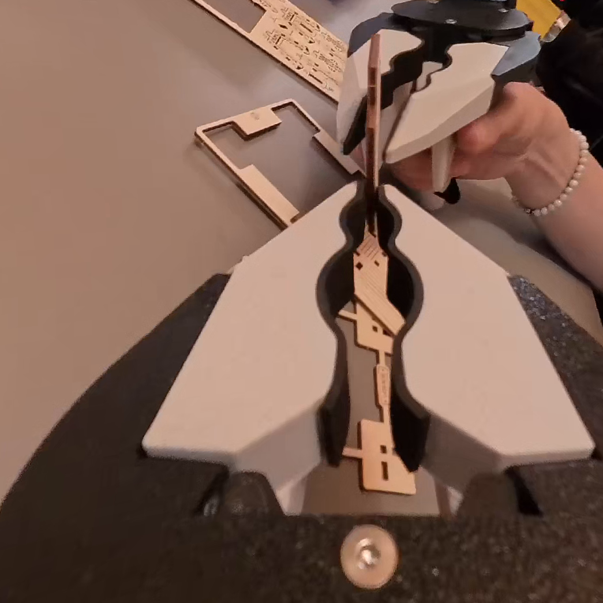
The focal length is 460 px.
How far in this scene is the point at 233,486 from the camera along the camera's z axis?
66 mm

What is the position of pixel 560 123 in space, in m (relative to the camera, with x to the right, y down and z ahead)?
(0.178, -0.123, 0.282)

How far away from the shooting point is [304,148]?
0.878ft

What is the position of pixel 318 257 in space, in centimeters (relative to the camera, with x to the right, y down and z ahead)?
(0.4, -1.1, 10.2)

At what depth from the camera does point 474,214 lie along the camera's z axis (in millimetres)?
342

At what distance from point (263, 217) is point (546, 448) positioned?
0.180 metres

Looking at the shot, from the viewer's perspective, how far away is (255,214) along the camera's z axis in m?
0.222

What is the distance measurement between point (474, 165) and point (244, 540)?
26.6 centimetres

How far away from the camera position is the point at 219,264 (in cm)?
19.9

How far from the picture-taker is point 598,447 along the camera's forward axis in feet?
0.205

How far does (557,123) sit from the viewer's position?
0.280 metres

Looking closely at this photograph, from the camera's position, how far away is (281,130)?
0.265 m

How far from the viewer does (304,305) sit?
9.1 cm

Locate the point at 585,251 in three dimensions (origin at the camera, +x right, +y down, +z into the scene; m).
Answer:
(0.245, -0.044, 0.364)
